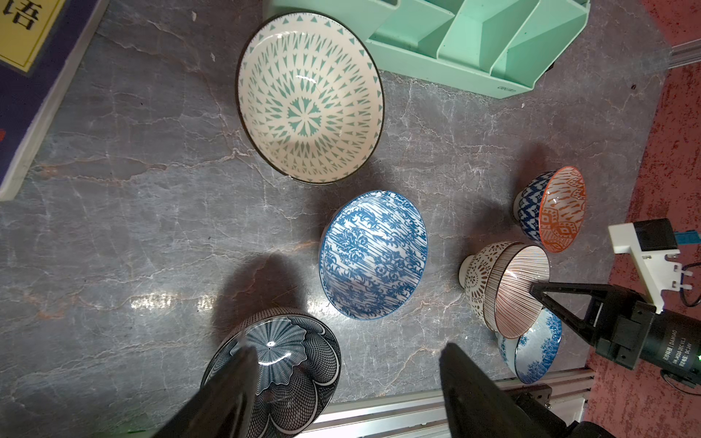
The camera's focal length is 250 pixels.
Prompt: How far is the point at (120, 174) to the point at (314, 100)? Report lengths in cm. Return JSON.
Response: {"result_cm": 17}

Prompt: Roughly how far is the point at (516, 311) from the point at (465, 264) in the actual scene? Report lengths in cm. Return JSON.
Response: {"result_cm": 9}

Prompt: what depth is the point at (465, 264) at
Report lengths in cm. Return JSON.
Response: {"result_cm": 35}

